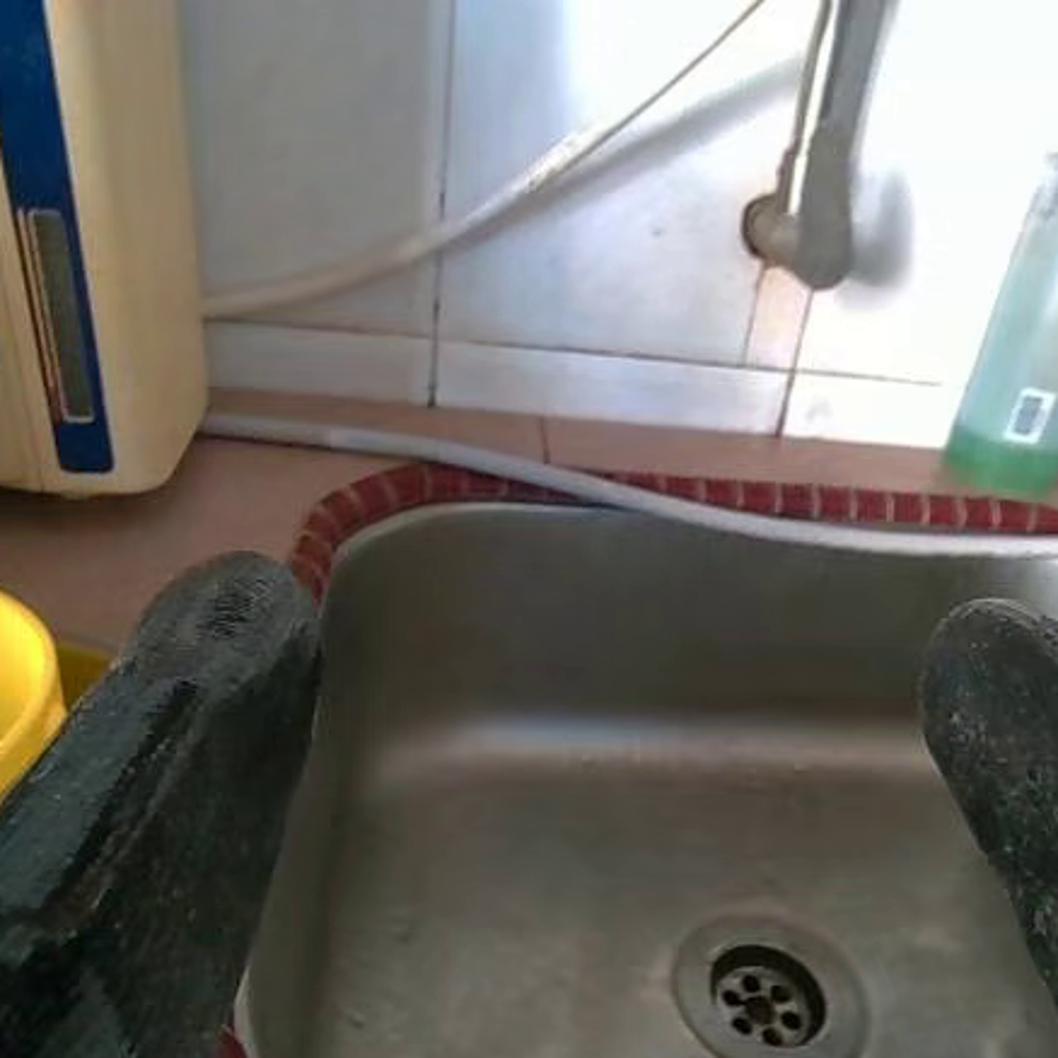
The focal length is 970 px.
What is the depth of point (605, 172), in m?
0.469
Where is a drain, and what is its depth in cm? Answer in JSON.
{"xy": [769, 996], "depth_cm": 43.2}
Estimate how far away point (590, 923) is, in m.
0.448
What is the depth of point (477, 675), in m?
0.487
